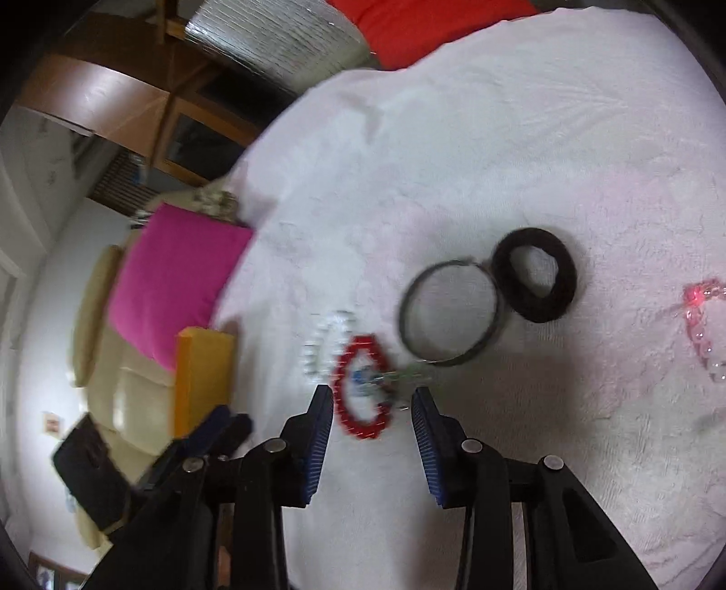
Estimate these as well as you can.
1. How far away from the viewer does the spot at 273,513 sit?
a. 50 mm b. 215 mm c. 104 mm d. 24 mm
a
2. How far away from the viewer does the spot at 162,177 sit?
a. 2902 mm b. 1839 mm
a
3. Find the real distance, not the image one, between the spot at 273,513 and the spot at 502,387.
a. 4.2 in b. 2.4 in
a
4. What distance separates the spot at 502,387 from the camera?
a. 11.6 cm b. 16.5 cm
a
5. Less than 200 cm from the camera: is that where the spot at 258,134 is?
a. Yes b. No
a
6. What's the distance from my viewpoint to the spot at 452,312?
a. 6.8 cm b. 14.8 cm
b
